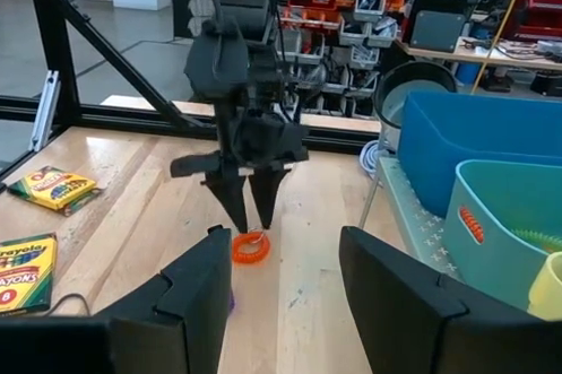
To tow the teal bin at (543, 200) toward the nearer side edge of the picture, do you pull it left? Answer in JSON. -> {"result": "no"}
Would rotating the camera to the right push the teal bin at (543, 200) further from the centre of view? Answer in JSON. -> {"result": "no"}
